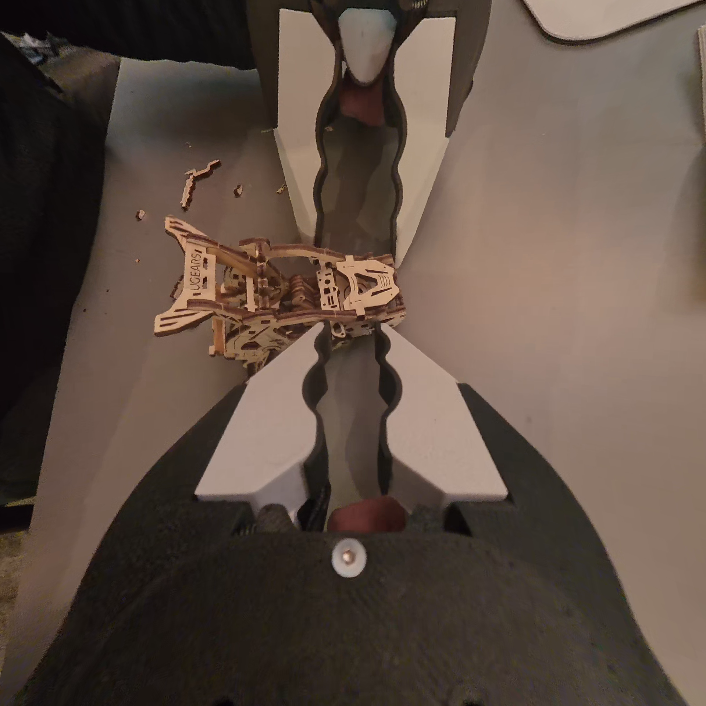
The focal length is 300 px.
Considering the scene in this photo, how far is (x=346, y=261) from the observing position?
0.500 ft

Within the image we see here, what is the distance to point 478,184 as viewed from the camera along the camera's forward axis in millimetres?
181

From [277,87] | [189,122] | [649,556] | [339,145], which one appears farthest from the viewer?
[189,122]

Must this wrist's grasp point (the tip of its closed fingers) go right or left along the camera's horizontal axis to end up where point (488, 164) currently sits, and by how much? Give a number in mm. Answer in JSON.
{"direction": "right", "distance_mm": 84}

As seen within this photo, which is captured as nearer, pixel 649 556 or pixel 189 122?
pixel 649 556

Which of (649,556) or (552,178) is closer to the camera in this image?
(649,556)

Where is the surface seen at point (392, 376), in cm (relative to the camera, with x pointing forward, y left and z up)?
(10.0, -1.3, -0.8)

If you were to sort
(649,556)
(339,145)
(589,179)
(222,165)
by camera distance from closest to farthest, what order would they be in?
(649,556) < (589,179) < (339,145) < (222,165)

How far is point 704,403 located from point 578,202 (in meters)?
0.112

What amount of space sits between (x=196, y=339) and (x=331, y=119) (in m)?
0.159

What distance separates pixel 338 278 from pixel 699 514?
0.577 feet

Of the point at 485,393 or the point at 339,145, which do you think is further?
the point at 339,145

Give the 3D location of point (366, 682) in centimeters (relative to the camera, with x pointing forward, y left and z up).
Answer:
(3.8, -0.2, -4.2)

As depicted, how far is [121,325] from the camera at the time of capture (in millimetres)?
219

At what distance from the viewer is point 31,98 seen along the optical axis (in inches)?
8.76

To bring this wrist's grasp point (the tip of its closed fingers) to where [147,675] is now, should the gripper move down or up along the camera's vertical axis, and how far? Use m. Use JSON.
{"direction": "down", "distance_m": 0.056}

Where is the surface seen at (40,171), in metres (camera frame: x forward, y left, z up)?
(0.215, 0.227, 0.131)

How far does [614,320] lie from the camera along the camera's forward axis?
0.457ft

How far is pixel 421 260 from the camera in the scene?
175 millimetres

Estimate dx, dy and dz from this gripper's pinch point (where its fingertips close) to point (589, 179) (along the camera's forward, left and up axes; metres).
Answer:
(0.012, -0.131, 0.082)

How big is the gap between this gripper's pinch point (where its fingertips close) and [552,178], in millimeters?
144

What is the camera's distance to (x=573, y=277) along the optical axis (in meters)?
0.150

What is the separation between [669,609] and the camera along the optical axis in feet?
0.347

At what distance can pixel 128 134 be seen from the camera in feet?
0.982

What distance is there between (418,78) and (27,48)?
3490 mm

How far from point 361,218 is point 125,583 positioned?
0.651 feet

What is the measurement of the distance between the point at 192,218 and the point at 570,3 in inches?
12.19
